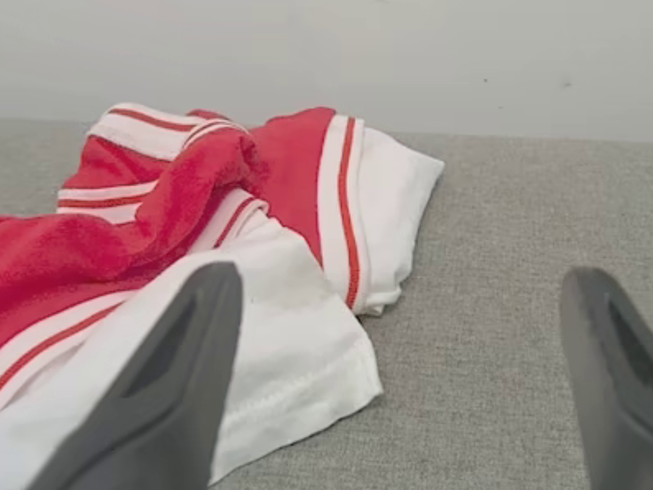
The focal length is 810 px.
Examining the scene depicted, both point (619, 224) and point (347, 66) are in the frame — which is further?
point (347, 66)

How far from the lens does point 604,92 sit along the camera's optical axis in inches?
25.11

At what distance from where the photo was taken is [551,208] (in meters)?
0.370

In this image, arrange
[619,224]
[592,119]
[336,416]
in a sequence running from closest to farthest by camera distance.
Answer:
1. [336,416]
2. [619,224]
3. [592,119]

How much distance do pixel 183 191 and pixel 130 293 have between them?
45 mm

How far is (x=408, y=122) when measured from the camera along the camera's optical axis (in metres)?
0.686

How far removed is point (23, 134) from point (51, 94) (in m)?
0.270

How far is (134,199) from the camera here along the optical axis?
0.340 m

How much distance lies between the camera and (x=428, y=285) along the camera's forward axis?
1.061 feet

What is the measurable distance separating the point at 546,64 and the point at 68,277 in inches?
18.34

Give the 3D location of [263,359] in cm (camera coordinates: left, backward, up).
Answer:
(1.9, -25.7, -3.5)

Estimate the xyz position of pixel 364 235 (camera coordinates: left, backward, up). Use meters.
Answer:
(-0.015, -0.314, 0.004)

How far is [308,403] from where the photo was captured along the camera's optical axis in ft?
0.854

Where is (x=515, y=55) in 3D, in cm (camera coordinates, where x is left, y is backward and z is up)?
(-15.3, -63.6, 15.4)

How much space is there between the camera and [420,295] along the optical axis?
31.8cm

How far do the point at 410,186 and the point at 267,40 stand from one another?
360 millimetres

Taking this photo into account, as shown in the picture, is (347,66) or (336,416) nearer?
(336,416)

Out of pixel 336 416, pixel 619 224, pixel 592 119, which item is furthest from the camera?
pixel 592 119

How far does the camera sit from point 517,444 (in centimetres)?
25.4

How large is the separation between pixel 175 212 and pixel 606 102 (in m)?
0.452

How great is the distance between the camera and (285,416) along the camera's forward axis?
258mm

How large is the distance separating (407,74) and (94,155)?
0.369 meters
